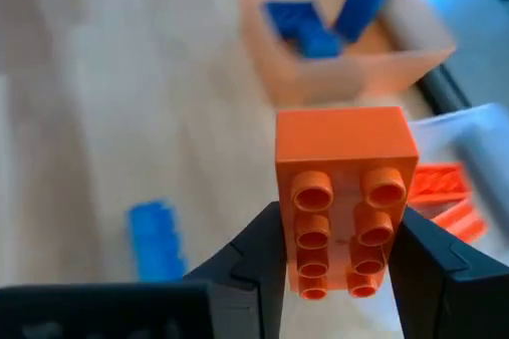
### If the orange bin at (406, 44) were slid sideways to the nearer side edge of the photo, which edge would it reach, left or right?
right

### Would the orange-red block at (345, 148) survive a crop that discards the left half of the image?
yes

